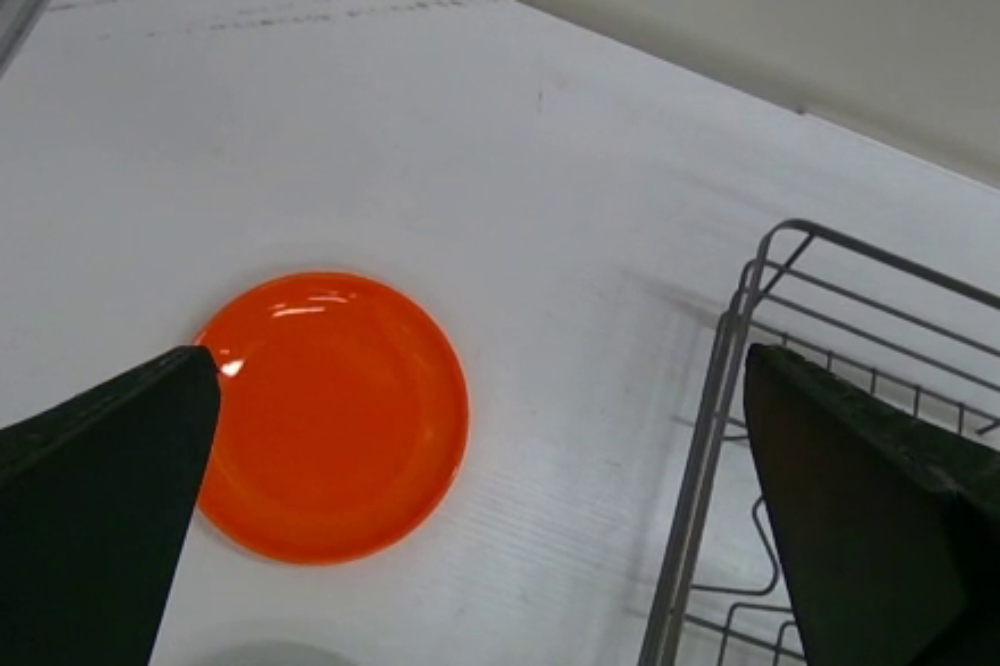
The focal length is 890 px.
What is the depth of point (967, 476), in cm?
8.7
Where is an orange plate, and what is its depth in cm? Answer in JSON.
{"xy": [344, 389], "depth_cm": 47.8}
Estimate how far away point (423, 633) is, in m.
0.448
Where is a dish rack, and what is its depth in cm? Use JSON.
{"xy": [989, 369], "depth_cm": 57.7}
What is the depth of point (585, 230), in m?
0.545
